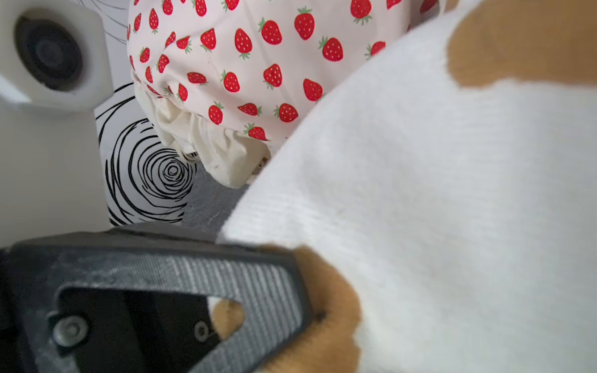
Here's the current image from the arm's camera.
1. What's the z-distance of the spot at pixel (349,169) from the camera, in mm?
About 69 mm
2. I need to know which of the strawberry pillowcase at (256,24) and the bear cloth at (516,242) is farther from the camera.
The strawberry pillowcase
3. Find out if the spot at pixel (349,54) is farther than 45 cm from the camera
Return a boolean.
False
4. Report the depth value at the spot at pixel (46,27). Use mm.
About 116 mm
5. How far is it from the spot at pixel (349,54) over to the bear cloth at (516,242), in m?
About 0.258 m
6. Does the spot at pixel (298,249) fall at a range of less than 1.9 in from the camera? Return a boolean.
False
